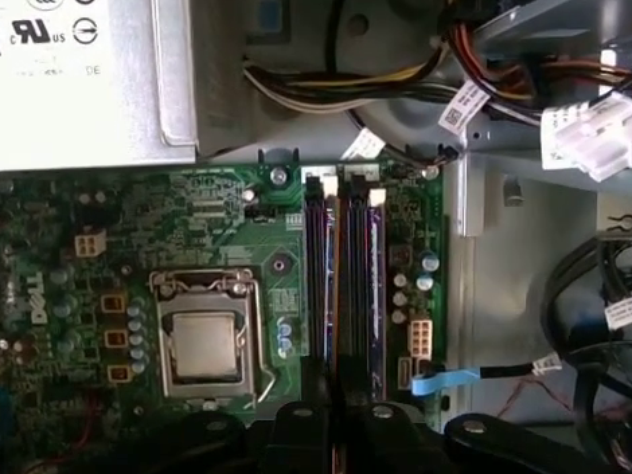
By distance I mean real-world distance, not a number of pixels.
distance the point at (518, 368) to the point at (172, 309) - 6.9in
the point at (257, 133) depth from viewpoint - 10.1in
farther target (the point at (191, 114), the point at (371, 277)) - the point at (371, 277)
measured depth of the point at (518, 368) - 10.9in
